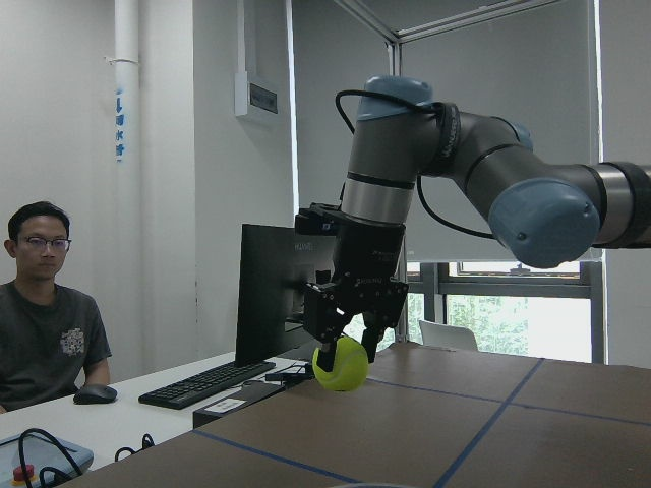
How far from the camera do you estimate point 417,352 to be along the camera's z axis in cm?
127.2

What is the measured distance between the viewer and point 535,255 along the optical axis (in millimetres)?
387

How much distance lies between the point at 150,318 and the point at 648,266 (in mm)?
2452

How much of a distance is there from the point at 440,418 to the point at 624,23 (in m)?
2.226

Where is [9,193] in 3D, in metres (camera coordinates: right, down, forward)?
(-1.456, -0.242, 2.169)

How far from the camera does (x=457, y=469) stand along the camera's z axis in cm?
61.8

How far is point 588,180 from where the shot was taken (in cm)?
40.7

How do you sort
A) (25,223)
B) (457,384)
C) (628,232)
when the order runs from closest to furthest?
(628,232)
(457,384)
(25,223)

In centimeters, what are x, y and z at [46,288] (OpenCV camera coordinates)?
(-95.2, 14.4, 160.8)

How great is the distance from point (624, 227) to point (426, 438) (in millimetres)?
444

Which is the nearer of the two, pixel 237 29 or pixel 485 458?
pixel 485 458

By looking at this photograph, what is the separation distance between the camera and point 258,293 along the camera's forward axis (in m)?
1.073

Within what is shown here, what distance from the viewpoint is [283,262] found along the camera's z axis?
1.172 meters

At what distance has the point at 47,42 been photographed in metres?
2.327

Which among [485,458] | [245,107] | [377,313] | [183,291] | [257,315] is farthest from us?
[245,107]

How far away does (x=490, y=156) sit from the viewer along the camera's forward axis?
17.48 inches

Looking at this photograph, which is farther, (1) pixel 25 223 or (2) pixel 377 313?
(1) pixel 25 223

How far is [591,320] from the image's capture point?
7.881 feet

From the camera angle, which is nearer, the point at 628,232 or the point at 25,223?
the point at 628,232

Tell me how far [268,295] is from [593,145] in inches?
75.89

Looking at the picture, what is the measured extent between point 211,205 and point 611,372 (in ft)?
6.387

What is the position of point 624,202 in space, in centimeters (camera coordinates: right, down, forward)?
(25.9, -3.8, 40.8)

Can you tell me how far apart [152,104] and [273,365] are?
1.695m
